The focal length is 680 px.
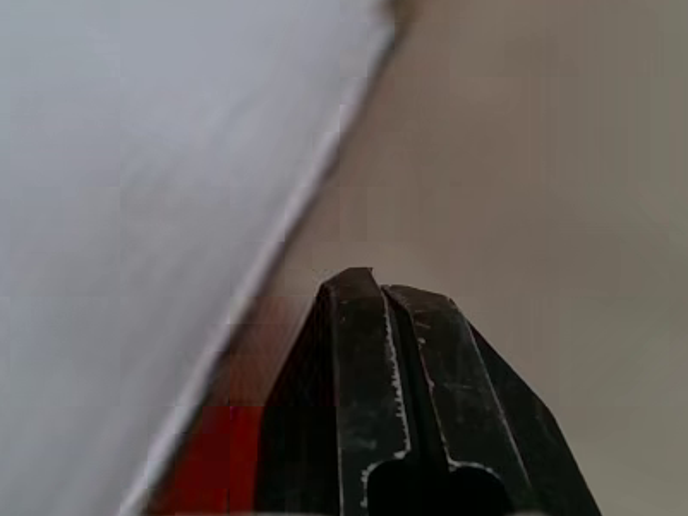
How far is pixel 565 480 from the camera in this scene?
0.208ft

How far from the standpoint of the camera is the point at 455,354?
0.238 ft

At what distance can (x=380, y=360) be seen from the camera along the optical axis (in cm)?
7.2

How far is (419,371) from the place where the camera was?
7.0 cm

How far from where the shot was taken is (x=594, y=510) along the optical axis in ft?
0.208

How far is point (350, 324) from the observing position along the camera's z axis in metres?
0.076

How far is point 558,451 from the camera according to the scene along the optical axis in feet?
0.215

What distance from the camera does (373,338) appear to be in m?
0.075
